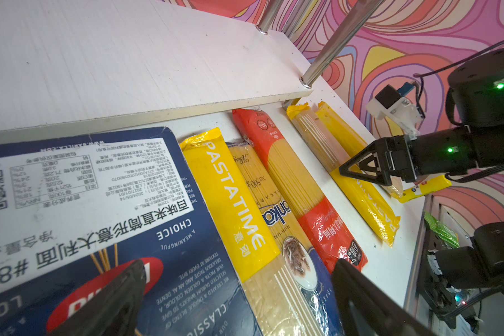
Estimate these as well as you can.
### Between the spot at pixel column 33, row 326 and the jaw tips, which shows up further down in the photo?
The spot at pixel column 33, row 326.

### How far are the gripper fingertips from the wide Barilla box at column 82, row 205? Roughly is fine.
10 cm.

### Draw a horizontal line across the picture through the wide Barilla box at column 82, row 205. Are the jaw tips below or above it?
Below.

